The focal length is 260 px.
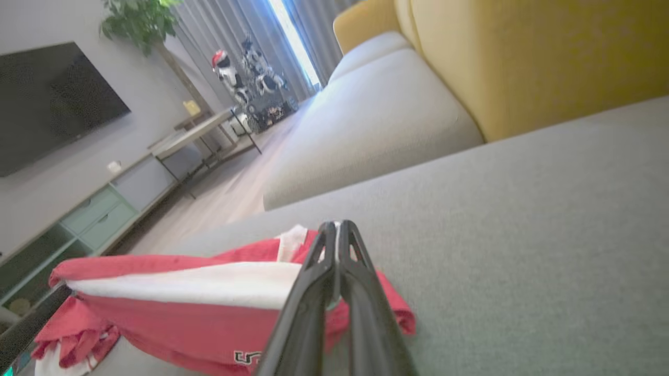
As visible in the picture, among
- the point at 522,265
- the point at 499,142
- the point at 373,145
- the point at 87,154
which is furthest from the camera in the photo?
the point at 87,154

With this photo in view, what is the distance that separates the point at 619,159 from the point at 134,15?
396.4 cm

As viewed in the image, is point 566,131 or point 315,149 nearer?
point 566,131

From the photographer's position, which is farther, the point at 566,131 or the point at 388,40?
the point at 388,40

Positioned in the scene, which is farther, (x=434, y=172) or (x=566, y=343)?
(x=434, y=172)

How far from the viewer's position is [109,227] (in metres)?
1.91

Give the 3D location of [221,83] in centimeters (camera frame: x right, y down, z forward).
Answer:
(-158.2, -175.2, 354.0)

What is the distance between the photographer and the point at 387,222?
1.007 ft

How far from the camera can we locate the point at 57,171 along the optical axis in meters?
1.94

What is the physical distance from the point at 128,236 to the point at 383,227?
2.91 m

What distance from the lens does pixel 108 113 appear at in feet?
7.67

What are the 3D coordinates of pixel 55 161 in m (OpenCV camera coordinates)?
(-2.227, -0.382, 1.939)

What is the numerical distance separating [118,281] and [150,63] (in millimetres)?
3905

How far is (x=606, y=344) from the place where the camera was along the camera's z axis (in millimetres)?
142

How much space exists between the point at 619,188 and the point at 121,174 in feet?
9.01

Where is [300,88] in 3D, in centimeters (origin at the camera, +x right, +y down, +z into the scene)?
(-50.2, -174.1, 369.5)

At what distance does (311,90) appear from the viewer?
369.3cm

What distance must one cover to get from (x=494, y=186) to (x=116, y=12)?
3964 mm

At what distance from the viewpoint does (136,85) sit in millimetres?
2751

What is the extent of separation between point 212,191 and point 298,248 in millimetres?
2176

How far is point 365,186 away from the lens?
0.41m

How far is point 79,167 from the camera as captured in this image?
2083 millimetres

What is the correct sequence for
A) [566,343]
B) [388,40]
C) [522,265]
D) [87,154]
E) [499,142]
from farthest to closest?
[87,154], [388,40], [499,142], [522,265], [566,343]
